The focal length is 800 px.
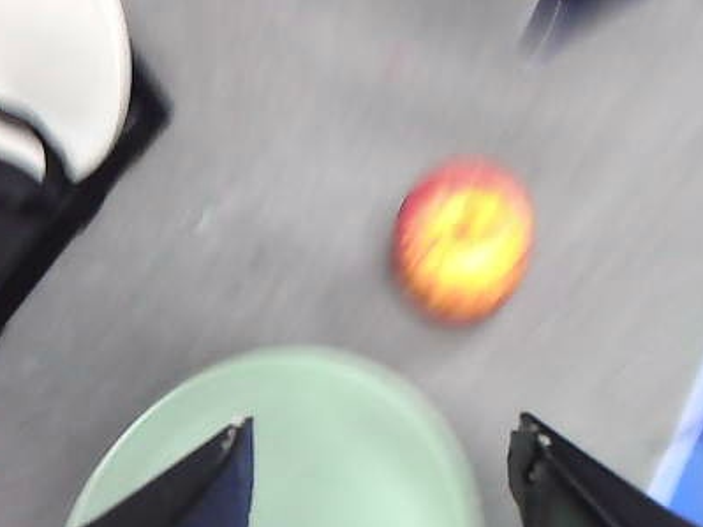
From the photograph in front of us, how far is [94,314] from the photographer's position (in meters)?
0.495

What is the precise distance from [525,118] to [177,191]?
0.753ft

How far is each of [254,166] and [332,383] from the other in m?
0.166

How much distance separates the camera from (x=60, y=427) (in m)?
0.461

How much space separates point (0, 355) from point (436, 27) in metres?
0.353

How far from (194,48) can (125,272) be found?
0.187 meters

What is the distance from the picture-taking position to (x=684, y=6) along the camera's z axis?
51.5 centimetres

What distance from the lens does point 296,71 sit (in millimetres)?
563

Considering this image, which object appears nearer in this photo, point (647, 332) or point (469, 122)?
point (647, 332)

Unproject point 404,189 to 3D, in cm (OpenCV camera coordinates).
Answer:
(3.3, -4.6, 49.4)

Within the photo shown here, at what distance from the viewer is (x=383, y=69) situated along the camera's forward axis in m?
0.547

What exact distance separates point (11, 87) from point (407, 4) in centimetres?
27.1

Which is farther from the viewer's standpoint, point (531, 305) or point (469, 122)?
point (469, 122)

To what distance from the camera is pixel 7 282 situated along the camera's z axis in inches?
19.63

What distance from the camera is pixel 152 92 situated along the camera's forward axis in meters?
0.540

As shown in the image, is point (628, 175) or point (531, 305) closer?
point (531, 305)

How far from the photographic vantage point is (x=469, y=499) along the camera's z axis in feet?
1.283

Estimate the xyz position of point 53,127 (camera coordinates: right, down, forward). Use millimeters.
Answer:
(-187, -85, 516)

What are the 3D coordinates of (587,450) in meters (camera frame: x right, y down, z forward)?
(0.117, 0.093, 0.392)

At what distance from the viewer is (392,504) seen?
0.394m

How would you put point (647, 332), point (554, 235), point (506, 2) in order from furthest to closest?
point (506, 2), point (554, 235), point (647, 332)

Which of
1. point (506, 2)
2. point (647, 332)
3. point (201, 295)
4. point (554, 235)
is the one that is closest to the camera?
point (647, 332)

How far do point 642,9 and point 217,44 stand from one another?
29.6 cm
